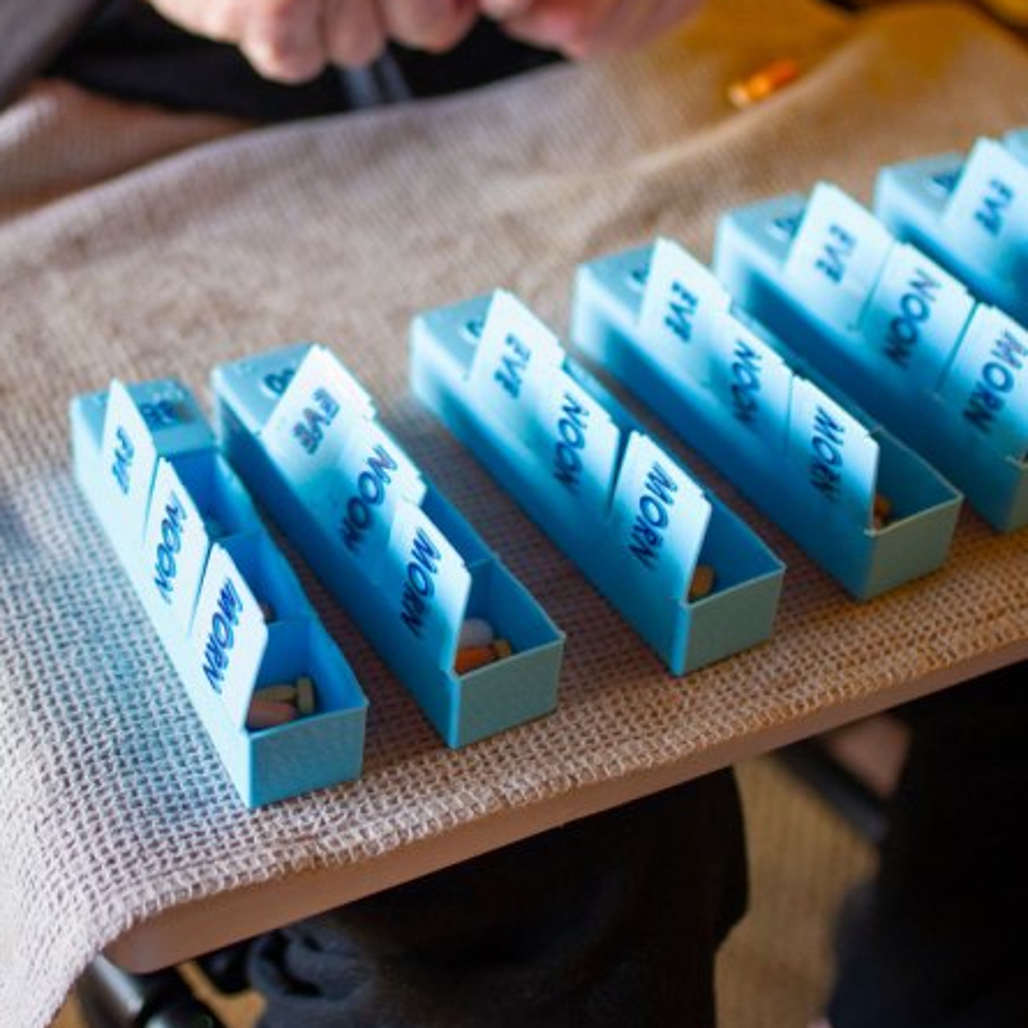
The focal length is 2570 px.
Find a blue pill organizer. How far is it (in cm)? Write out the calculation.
Location: (213, 587)
Endpoints: (109, 389), (322, 781)
Size in pixels = √((322 - 109)² + (781 - 389)²) = 446 px
Physical size ≈ 12.0 cm
Depth = focal length · physical size / size in pixels = 2570 · 12.0 / 446 = 69.1 cm
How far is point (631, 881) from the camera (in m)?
0.766
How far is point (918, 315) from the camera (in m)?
0.770
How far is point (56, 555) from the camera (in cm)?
74.1
